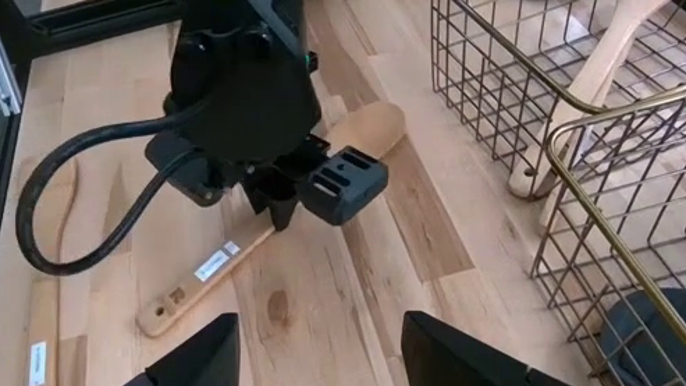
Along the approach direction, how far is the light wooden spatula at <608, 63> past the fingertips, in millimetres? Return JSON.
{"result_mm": 305}
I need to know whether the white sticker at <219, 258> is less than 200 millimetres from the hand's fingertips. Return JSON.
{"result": false}
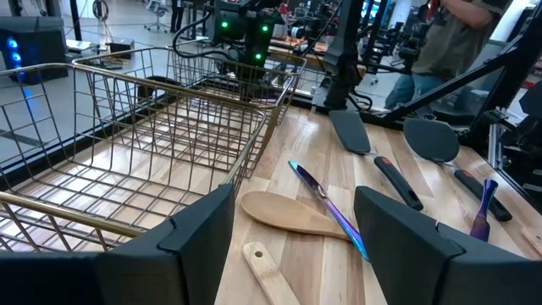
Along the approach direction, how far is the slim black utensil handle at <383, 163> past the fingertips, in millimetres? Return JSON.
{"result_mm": 350}
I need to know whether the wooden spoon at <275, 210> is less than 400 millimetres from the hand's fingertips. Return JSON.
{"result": true}
